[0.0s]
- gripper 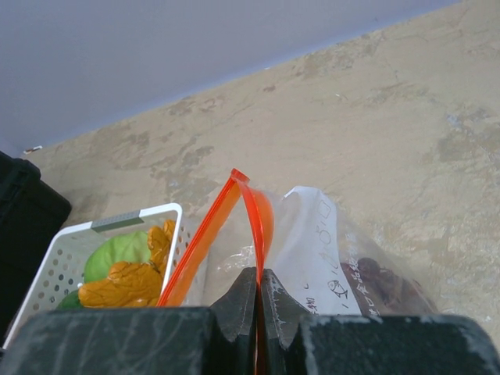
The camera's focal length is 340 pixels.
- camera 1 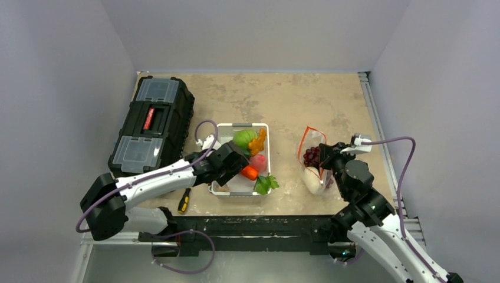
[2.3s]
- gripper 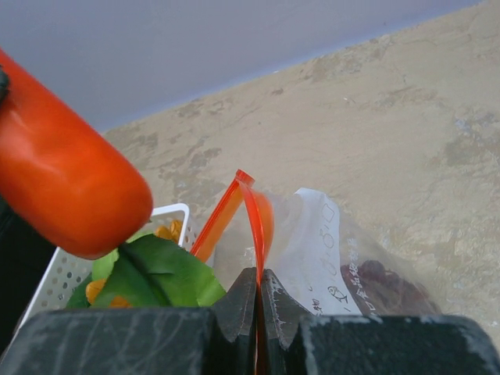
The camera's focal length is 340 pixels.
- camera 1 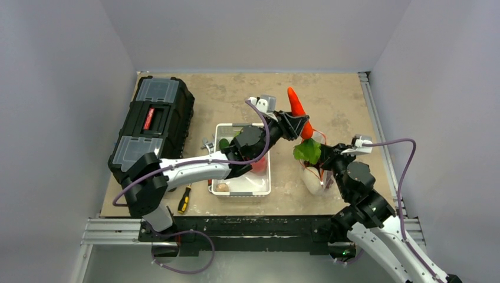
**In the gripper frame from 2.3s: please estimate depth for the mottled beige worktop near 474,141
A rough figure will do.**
Close to 39 cm.

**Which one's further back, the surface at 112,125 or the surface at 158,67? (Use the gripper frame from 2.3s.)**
It would be the surface at 112,125.

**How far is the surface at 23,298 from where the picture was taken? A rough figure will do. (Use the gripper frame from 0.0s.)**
55 cm, roughly.

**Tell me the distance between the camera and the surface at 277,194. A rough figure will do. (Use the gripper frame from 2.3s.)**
46 cm, roughly.

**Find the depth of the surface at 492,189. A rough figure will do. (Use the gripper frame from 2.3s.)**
The surface at 492,189 sits about 34 cm away.

